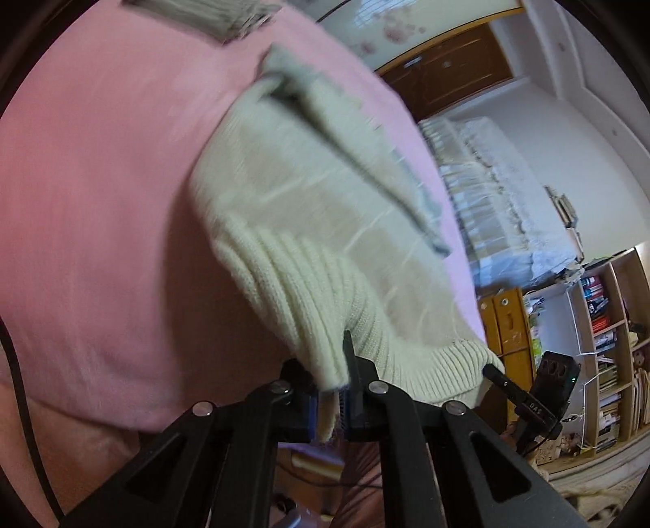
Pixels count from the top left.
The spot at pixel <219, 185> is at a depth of 145 mm.
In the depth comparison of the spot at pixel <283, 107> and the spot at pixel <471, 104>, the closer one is the spot at pixel <283, 107>.
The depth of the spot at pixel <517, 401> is 237 mm.
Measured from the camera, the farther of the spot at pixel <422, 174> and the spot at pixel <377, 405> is the spot at pixel <422, 174>.
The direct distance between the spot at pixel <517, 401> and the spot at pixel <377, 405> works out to 336 mm.
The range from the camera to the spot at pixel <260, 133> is 189 mm.
